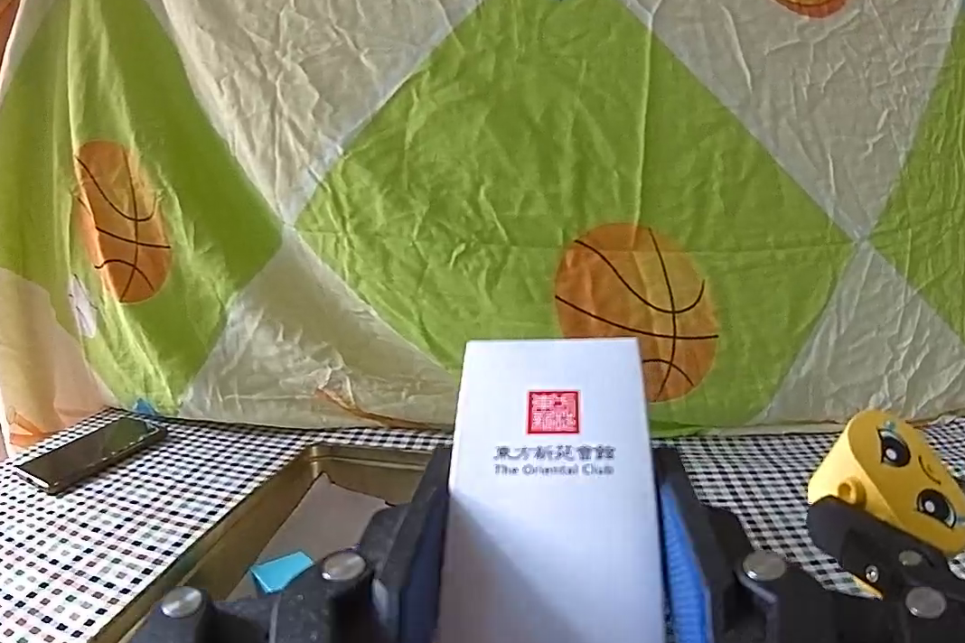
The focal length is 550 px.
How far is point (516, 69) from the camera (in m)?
0.44
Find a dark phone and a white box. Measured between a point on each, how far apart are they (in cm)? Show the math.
Dark phone: pixel (109, 444), depth: about 37.1 cm
White box: pixel (551, 599), depth: about 8.7 cm
Difference in the image plane: about 40.5 cm
Depth difference = 37.1 - 8.7 = 28.4 cm
Straight-line distance = sqrt(difference in the image plane^2 + depth difference^2) = sqrt(40.5^2 + 28.4^2) = 49.5 cm
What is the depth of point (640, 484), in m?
0.10
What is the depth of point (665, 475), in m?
0.10
